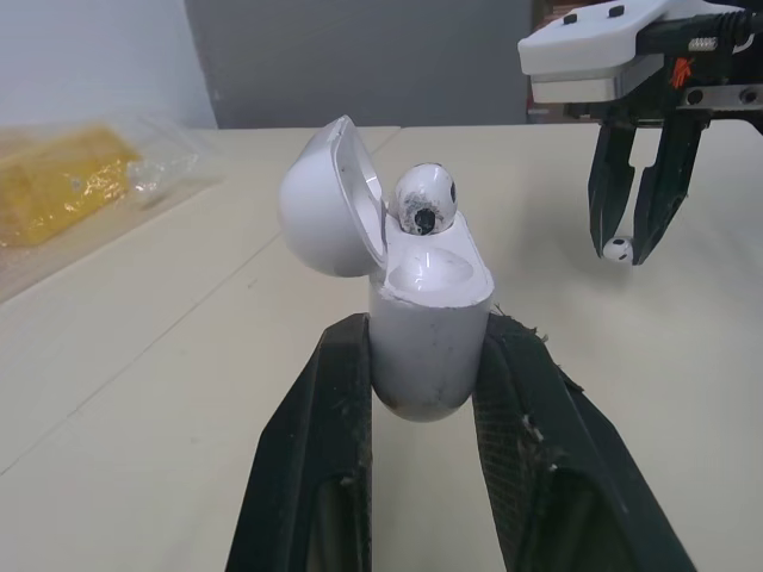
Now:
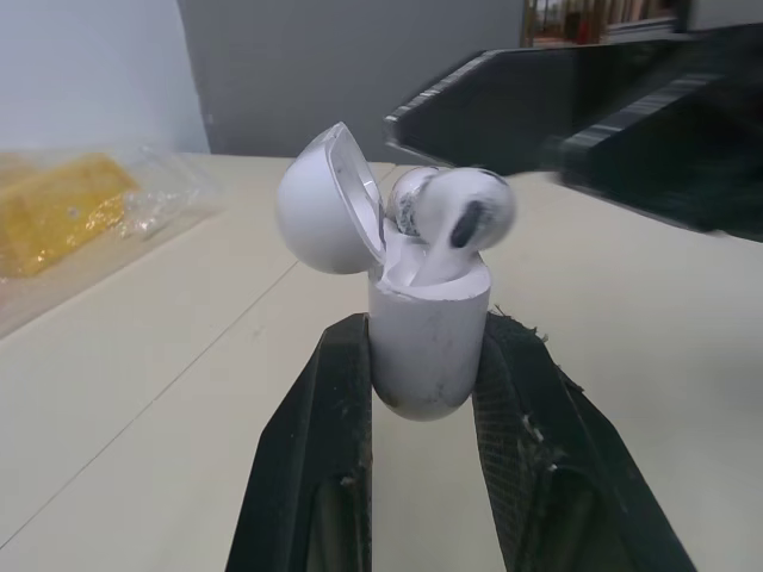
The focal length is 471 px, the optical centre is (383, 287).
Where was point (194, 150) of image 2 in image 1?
[202, 126]
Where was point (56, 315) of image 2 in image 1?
[53, 278]
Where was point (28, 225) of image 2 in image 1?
[26, 192]
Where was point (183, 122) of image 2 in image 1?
[187, 95]
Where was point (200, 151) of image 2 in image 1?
[208, 127]
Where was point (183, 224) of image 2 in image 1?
[182, 193]
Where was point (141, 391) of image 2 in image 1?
[132, 349]
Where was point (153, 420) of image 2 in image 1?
[141, 376]
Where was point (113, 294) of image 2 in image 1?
[111, 260]
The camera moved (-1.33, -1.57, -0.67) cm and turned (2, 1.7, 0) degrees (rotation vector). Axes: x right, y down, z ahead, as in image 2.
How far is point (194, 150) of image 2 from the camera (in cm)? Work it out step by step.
In image 1: (202, 126)
Lens distortion: small
With the camera's turn undone = (202, 126) rotated by (-2, -1.7, 0) degrees = (188, 142)
Shift in y = 142 - 150 = -8 px, too small to triangulate
Estimated depth ~ 81.0 cm
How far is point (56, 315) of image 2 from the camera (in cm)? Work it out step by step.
In image 1: (53, 278)
Lens distortion: small
With the camera's turn undone = (53, 278) rotated by (-2, -1.7, 0) degrees = (32, 294)
Shift in x = 32 - 56 = -24 px
Pixels from centre = 32 - 383 = -351 px
Depth = (focal length * move right - pixels from centre * move ahead) / shift = (471 * (-1.33) - (-351) * (-0.67)) / (-24) = (-626.43 - 235.17) / (-24) = -861.6 / (-24) = 35.9 cm
